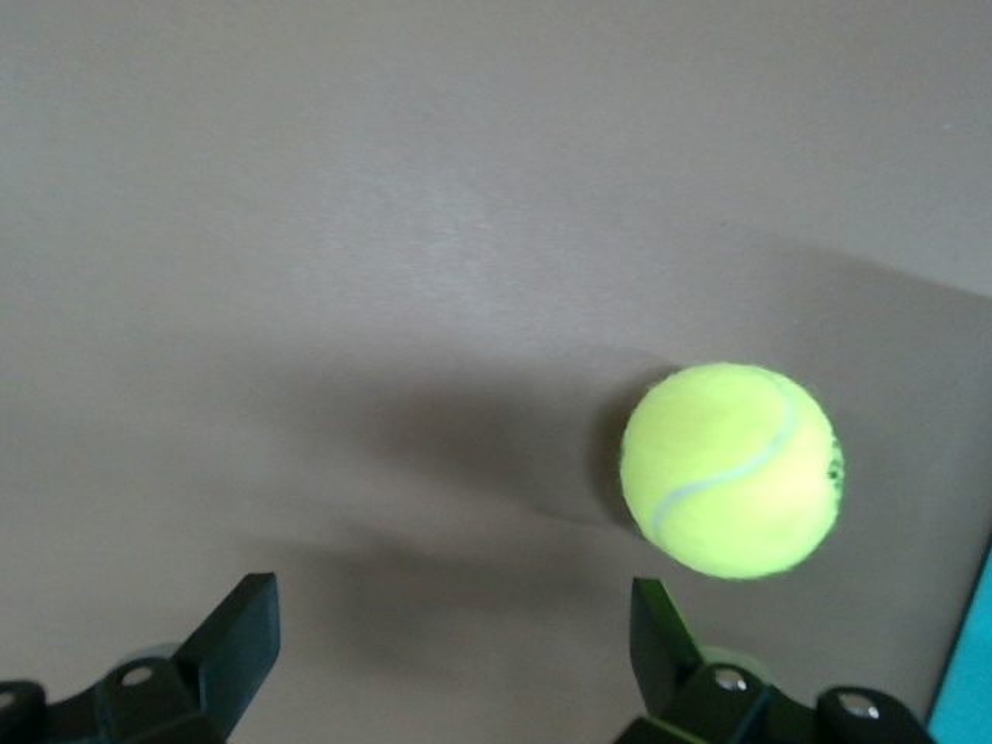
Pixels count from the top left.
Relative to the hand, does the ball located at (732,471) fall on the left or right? right
